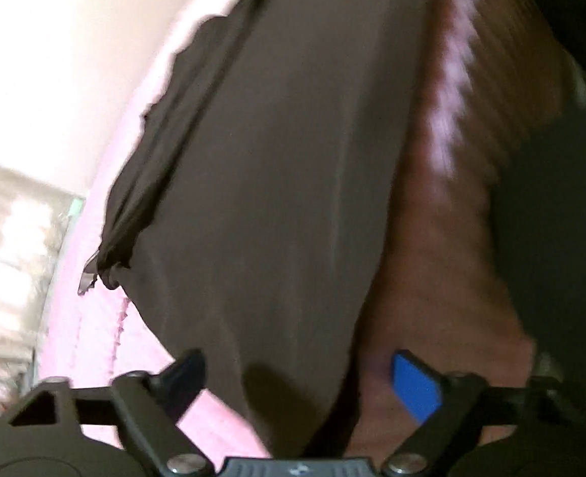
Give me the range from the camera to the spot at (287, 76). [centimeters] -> 30 cm
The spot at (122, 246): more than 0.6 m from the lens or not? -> nope
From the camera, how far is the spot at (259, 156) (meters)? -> 0.28 m
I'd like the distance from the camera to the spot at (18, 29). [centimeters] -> 102 cm
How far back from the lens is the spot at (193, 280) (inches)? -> 12 in
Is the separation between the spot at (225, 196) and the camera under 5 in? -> nope
